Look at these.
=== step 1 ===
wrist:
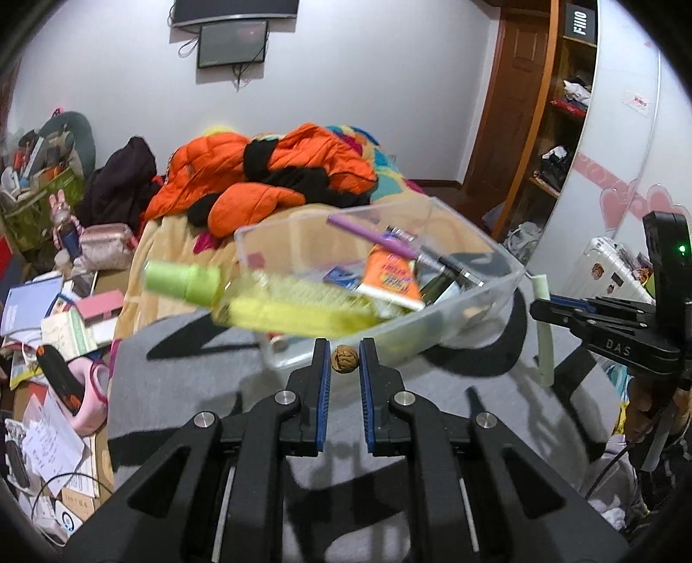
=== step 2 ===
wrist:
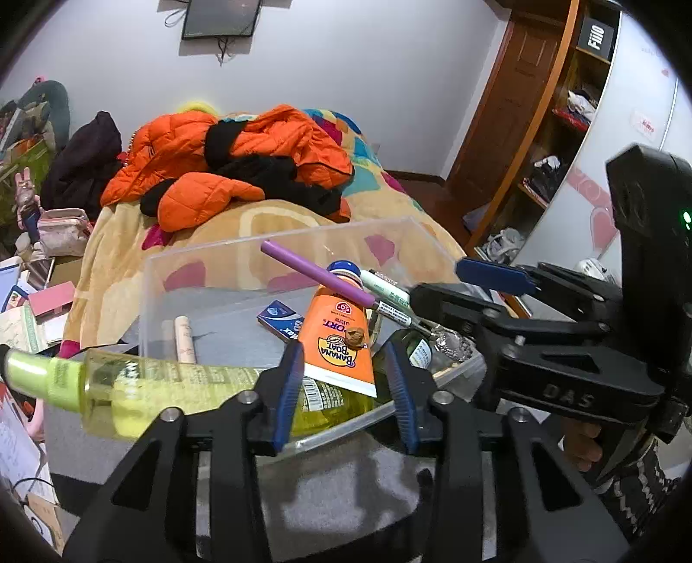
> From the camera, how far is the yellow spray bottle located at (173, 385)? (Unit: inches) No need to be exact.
Somewhere near 4 in.
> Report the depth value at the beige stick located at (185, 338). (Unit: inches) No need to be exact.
Roughly 7 in from the viewpoint.
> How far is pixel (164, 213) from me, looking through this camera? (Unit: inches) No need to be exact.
Somewhere near 15 in.
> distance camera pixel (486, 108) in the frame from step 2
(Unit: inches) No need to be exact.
67 in, roughly.
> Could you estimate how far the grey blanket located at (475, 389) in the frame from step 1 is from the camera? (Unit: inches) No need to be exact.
Maybe 8 in.
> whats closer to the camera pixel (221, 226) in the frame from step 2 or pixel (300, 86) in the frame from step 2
Pixel (221, 226) in the frame from step 2 is nearer the lens.
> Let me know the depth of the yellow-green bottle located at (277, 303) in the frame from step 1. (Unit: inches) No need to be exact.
6 in or so.
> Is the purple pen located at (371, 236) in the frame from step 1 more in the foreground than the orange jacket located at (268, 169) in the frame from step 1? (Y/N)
Y.
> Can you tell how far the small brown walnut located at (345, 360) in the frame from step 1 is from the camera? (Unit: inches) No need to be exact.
The camera is 4 in from the small brown walnut located at (345, 360) in the frame from step 1.
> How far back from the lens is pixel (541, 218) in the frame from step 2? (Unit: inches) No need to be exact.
Close to 42 in.
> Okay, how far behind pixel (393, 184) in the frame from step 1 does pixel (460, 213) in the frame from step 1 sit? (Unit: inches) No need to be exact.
I'd say 47 in.
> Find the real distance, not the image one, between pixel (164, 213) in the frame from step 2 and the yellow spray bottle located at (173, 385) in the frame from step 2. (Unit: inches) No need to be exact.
It's about 16 in.
